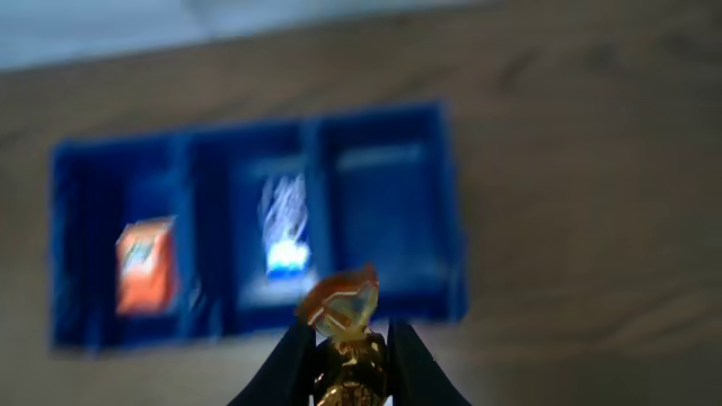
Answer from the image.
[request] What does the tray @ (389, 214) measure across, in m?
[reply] 0.169 m
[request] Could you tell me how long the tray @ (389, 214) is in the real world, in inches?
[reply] 11.3 in
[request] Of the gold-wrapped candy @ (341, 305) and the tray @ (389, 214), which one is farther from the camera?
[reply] the tray
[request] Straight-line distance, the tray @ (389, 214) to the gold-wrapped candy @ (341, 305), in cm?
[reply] 26.0 cm
